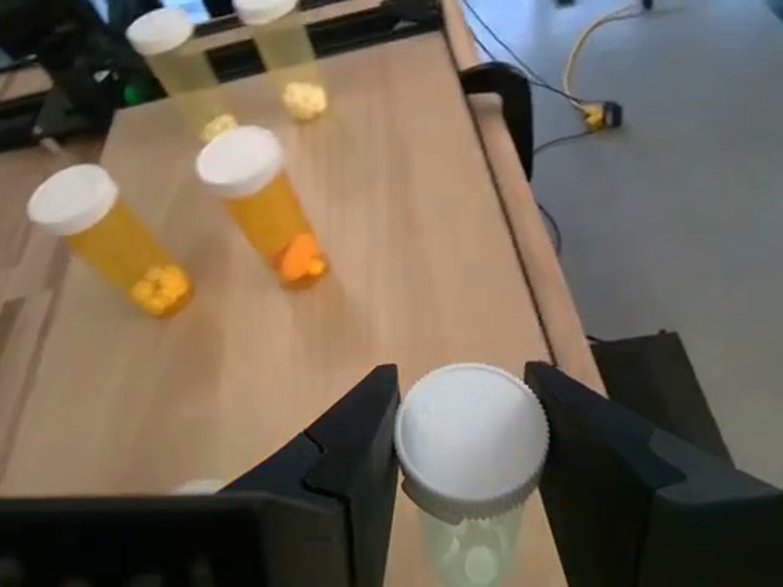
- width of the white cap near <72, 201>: 0.026 m
